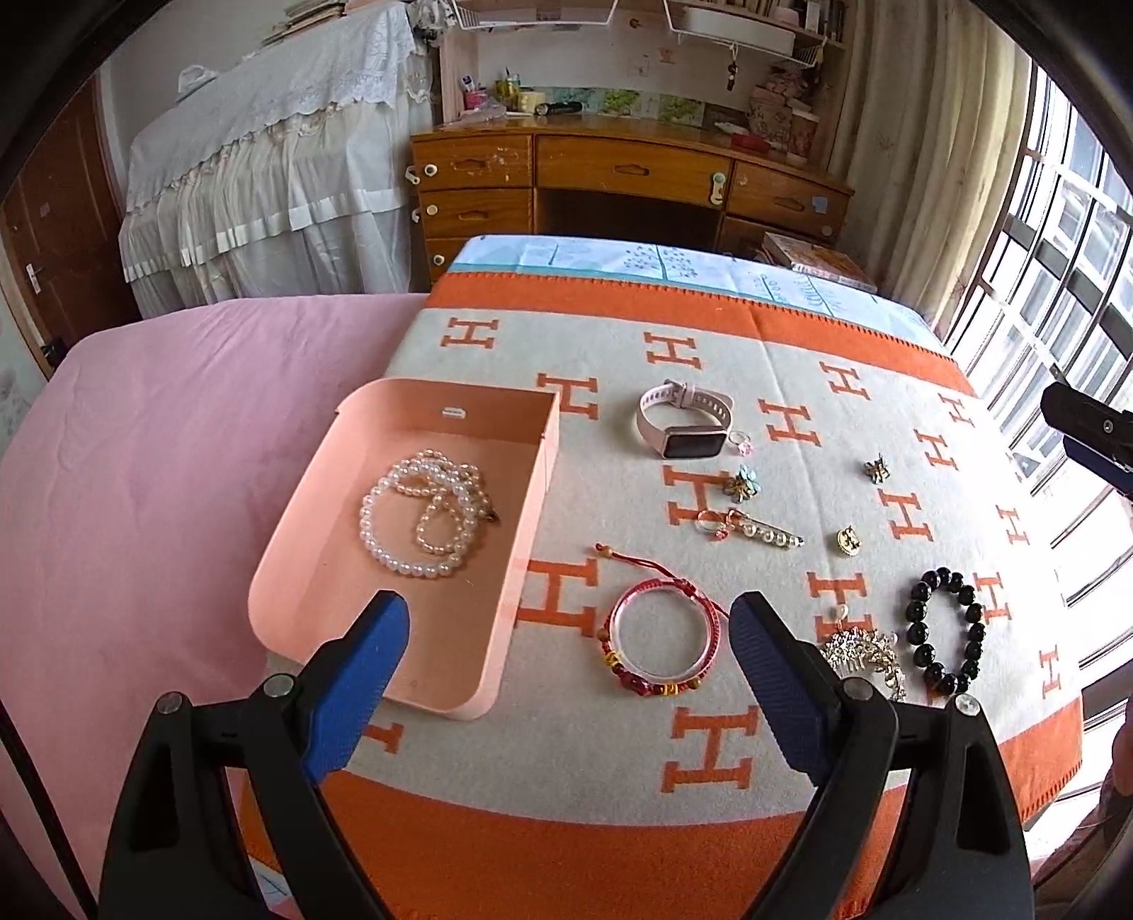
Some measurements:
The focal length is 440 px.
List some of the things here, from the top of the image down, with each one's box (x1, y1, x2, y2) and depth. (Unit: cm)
- wooden desk: [412, 115, 853, 280], 89.3 cm
- pink plastic tray: [249, 379, 559, 720], 22.3 cm
- pink smartwatch: [636, 380, 734, 459], 26.7 cm
- pearl necklace: [360, 450, 499, 579], 24.4 cm
- small gold charm: [836, 525, 861, 556], 23.8 cm

